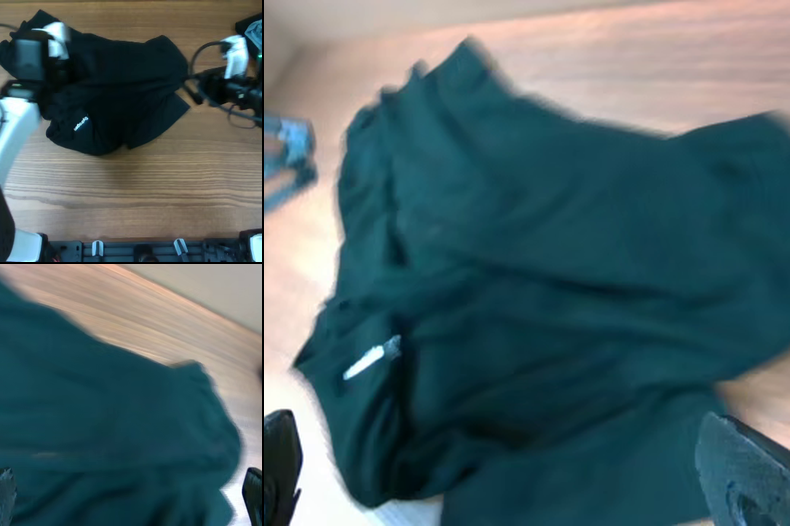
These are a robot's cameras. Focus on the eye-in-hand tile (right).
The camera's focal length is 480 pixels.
Operator: Give me the fingertip distance to the garment at pixel (574,278). Answer in cm.
Robot: Close to 24.7 cm.
